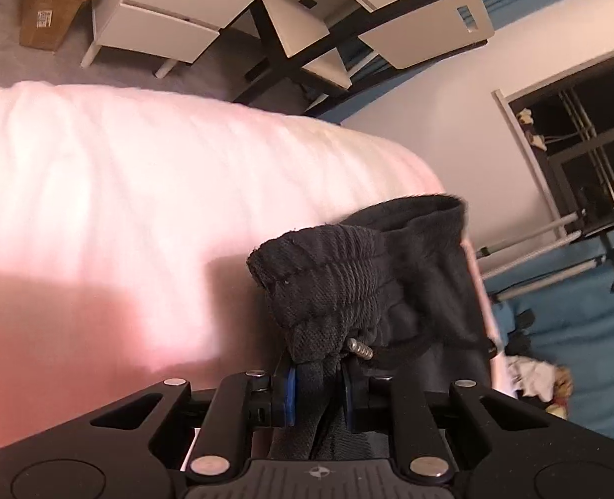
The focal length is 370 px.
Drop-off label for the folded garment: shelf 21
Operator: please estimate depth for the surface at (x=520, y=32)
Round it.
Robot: About 123 cm
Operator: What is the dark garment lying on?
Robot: The dark garment is lying on a pale pink bed cover.
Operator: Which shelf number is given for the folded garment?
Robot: The folded garment should go on shelf 21.
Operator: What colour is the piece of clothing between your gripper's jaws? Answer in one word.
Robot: Black
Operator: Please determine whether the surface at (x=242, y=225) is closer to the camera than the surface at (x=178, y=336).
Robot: Nope
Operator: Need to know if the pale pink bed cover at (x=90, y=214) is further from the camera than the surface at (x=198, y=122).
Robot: Nope
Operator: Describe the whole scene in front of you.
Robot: My gripper is holding a black garment with a gathered, elastic-looking band, which rests on a soft, pale pink surface like a bed. Behind it are white furniture on a grey floor, a pale wall and a dark window. Some blue fabric and a small pile of other items can be seen off to the right.
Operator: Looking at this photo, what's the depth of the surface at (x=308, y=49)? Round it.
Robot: About 88 cm
